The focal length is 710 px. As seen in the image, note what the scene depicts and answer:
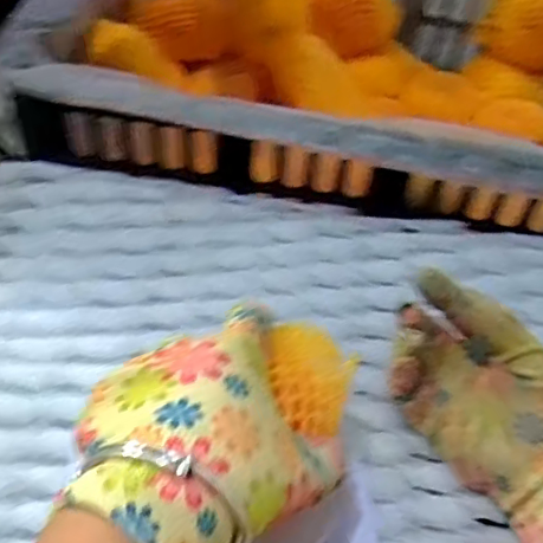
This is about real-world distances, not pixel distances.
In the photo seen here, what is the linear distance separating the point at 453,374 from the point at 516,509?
0.292 feet

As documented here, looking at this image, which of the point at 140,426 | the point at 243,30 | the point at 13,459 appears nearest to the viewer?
the point at 140,426

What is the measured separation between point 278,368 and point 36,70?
0.35 meters

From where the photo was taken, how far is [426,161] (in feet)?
1.79

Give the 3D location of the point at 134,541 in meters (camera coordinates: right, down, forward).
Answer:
(-0.043, 0.085, 0.219)

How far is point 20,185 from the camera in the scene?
0.53m

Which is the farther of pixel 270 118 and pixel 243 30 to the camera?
pixel 243 30

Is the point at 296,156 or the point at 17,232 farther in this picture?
the point at 296,156

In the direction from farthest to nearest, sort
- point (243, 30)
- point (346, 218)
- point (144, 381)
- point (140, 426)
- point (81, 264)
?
1. point (243, 30)
2. point (346, 218)
3. point (81, 264)
4. point (144, 381)
5. point (140, 426)

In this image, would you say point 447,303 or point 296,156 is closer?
point 447,303

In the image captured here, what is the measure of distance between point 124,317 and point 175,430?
0.22 metres

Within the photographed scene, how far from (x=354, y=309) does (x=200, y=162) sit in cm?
20.9

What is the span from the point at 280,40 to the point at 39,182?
0.33 metres

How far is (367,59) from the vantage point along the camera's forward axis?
2.502 ft

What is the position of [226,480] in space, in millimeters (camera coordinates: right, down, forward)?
(-16, 74, 248)

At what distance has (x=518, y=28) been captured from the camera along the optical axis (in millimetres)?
914

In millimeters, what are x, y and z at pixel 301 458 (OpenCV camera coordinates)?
(12, 76, 284)

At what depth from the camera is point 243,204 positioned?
0.54 metres

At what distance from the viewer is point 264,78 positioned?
2.531 feet

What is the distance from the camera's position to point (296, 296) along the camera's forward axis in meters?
0.49

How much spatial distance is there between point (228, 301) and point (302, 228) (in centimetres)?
8.8

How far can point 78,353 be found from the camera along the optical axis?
44.9cm

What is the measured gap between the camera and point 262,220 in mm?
533
